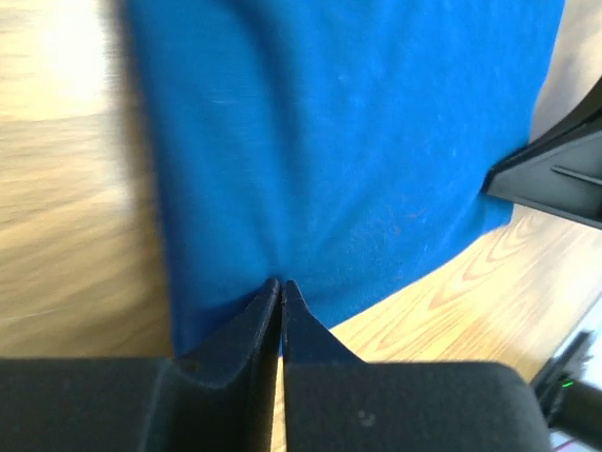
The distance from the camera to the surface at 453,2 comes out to 16.2 cm.
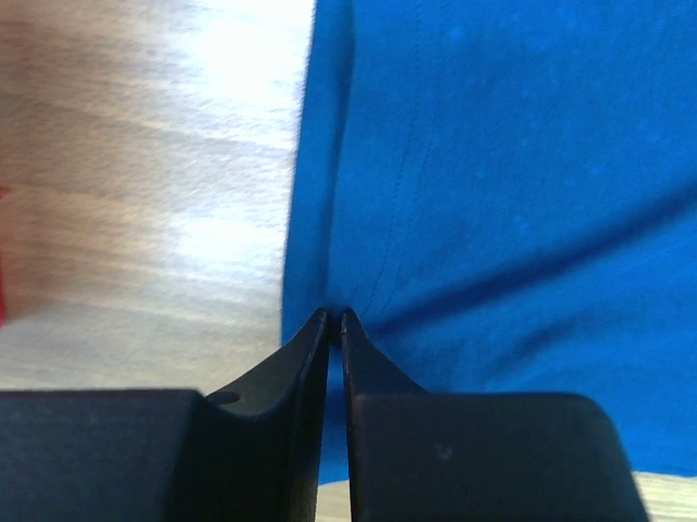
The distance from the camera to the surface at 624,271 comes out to 14.5 cm.
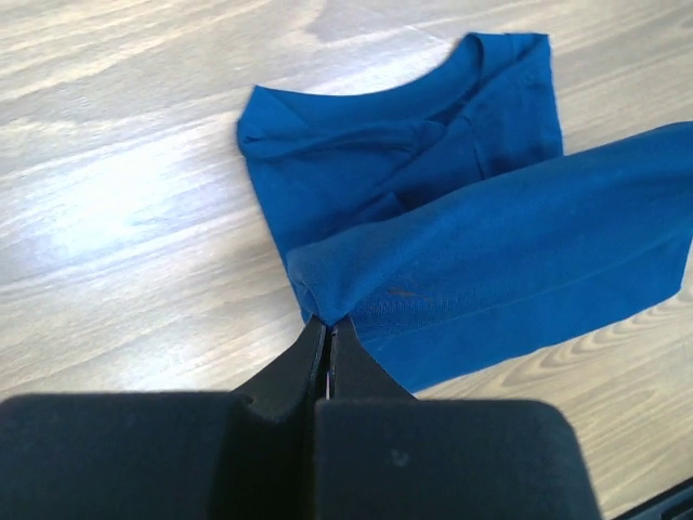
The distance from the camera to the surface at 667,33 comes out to 30.2 cm.
